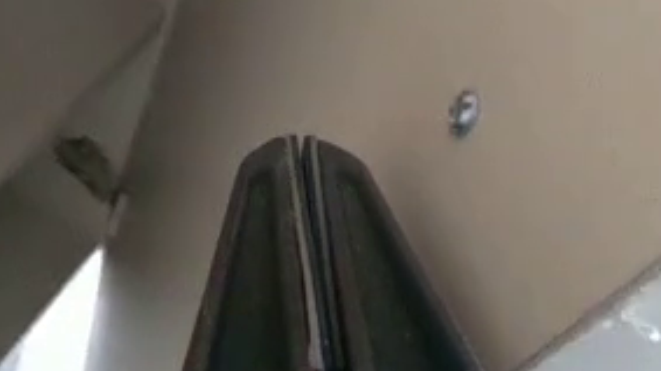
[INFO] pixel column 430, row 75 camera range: 15.2 cm
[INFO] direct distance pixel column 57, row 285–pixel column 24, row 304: 3.3 cm
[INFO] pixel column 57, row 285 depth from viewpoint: 64.9 cm
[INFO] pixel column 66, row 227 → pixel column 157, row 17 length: 26.5 cm
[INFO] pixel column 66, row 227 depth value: 67.8 cm
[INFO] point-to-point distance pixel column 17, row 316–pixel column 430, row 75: 55.9 cm
